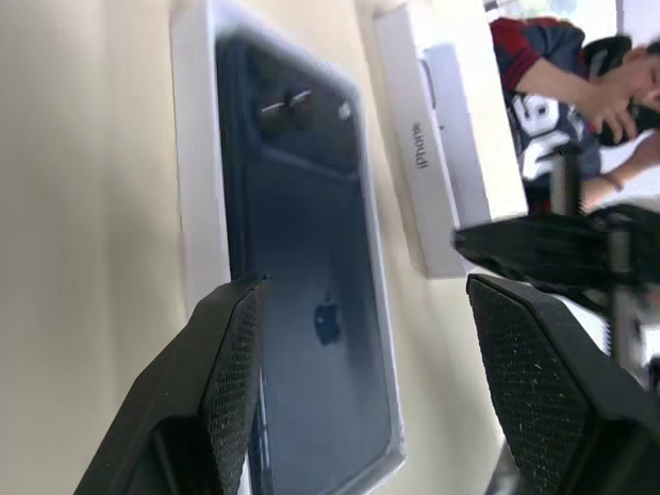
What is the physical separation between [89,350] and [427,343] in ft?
0.71

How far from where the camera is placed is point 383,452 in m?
0.18

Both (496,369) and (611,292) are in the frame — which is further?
(611,292)

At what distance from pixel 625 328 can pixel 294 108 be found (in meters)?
0.16

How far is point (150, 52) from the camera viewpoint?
14.1 centimetres

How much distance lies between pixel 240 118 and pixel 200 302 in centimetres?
8.5

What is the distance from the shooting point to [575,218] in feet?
0.59

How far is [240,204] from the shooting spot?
138mm

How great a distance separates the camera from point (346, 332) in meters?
0.18

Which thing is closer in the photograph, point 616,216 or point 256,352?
point 256,352

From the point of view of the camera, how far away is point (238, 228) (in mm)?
135

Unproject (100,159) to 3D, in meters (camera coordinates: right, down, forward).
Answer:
(-0.067, -0.026, 0.121)

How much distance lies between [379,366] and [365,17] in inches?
9.57

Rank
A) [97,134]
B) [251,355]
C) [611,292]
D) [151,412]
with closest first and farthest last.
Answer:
[151,412] < [251,355] < [97,134] < [611,292]

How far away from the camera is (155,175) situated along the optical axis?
13.5cm

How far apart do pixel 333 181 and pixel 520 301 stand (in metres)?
0.12

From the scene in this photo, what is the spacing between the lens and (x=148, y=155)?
5.27 inches

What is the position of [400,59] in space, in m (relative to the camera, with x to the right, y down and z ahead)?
(0.051, -0.135, 0.300)

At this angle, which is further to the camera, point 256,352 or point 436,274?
point 436,274

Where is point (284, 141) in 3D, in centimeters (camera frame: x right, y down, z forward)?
(-1.7, -4.1, 16.2)

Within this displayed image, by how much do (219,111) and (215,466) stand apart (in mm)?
110

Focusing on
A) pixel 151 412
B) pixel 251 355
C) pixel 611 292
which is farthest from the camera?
pixel 611 292

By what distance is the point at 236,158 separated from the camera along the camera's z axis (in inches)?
5.53
